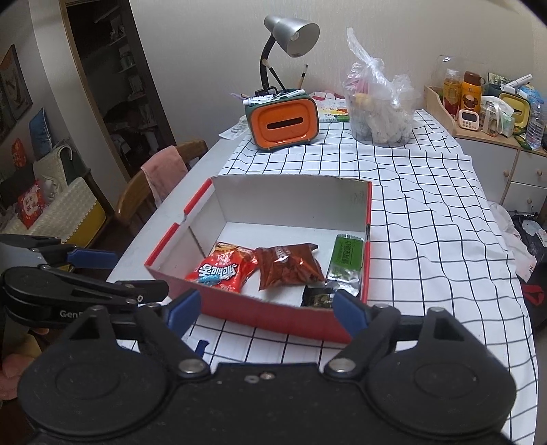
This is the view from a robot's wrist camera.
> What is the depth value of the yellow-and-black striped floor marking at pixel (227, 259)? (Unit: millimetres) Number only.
no yellow-and-black striped floor marking in this image
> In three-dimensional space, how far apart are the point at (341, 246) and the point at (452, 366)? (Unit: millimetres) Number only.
337
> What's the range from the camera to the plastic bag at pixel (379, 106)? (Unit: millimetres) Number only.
547
